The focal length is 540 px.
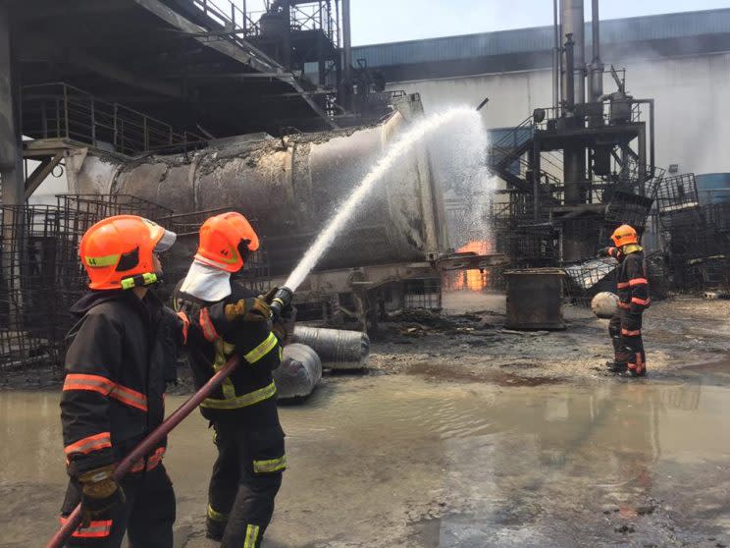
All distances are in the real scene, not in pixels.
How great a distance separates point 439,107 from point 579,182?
44.5 ft

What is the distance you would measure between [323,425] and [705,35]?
34.3 meters

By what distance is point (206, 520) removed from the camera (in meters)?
2.84

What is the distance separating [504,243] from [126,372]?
17990mm

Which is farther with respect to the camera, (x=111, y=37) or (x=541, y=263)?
(x=541, y=263)

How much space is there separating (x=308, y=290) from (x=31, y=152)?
516cm

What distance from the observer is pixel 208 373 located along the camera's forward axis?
2668 millimetres

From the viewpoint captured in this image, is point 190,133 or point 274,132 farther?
point 274,132

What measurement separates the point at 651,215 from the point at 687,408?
1638 centimetres

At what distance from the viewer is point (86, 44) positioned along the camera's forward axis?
418 inches

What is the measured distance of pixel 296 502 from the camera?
3.21 meters

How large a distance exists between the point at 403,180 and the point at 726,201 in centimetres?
1607

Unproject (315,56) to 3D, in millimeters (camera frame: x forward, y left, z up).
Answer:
(19500, 1788, 7840)

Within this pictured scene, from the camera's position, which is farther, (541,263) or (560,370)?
(541,263)

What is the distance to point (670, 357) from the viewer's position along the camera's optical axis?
7344mm

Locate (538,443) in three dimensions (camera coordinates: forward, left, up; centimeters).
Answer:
(411, -132, -129)

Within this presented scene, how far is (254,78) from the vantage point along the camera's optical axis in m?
13.1

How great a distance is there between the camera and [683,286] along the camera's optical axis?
17.5 m

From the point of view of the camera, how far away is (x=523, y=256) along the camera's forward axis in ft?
57.0

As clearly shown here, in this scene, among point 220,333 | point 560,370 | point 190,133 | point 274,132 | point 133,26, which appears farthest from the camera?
point 274,132

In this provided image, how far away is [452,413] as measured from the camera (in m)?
4.93

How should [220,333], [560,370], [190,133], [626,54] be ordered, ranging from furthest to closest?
[626,54] > [190,133] > [560,370] > [220,333]

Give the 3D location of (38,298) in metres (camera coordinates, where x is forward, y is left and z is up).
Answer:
(6.16, 3.72, -0.27)
